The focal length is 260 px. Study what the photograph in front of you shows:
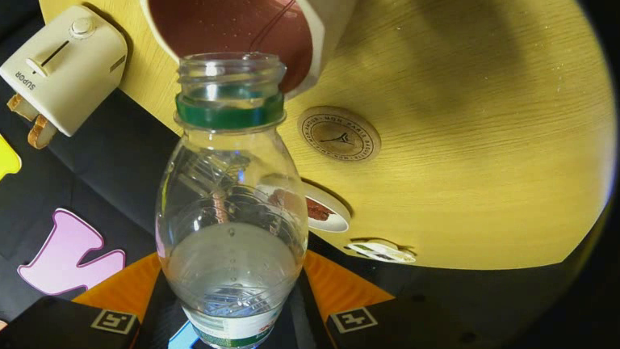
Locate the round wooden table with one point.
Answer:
(480, 110)

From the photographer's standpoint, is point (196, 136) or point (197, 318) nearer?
point (196, 136)

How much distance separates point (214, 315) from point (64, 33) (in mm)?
373

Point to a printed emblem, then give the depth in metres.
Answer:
[339,133], 0.289 metres

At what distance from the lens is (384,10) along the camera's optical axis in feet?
0.464

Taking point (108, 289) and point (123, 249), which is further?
point (123, 249)

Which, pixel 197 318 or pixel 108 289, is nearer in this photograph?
pixel 108 289

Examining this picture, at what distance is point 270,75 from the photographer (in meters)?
0.069

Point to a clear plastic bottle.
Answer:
(230, 199)

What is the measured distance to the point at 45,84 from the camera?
16.9 centimetres

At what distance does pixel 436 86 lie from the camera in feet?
0.601

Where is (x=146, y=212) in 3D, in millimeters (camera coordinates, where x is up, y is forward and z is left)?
(-112, 525, 370)

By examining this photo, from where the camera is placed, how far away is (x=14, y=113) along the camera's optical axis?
339 mm

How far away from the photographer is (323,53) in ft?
0.287

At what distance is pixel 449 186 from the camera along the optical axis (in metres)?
0.295

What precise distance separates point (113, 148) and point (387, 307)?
2.113 ft

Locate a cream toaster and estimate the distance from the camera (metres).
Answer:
(64, 67), 0.182 metres

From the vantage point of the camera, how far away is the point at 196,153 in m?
0.073

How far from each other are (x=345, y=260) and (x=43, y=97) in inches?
36.69

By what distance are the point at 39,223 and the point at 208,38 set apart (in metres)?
0.687

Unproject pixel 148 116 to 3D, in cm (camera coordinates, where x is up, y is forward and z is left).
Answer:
(15.6, 53.5, 38.5)
